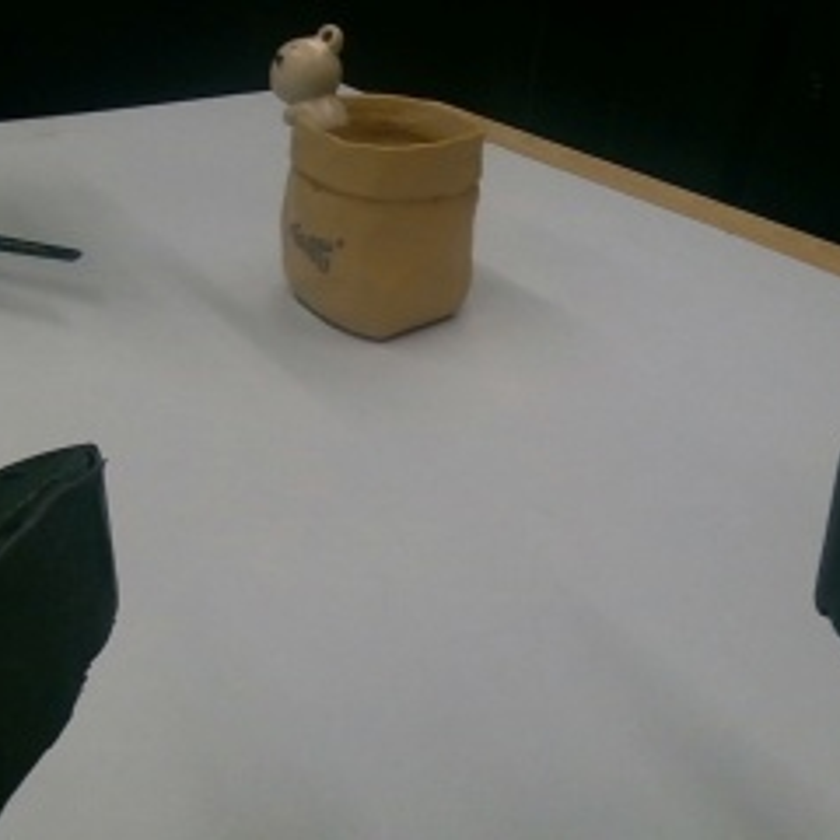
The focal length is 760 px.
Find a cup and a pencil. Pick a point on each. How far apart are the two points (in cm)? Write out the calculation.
Cup: at (383, 211), depth ≈ 27.6 cm
Pencil: at (12, 246), depth ≈ 33.2 cm
Offset across the image ≈ 16.4 cm
Depth offset = 33.2 - 27.6 = 5.6 cm
Straight-line distance = √(offset across the image² + depth offset²) = √(16.4² + 5.6²) = 17.3 cm
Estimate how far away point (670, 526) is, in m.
0.23
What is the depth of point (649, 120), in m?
1.48
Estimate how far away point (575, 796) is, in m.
0.16
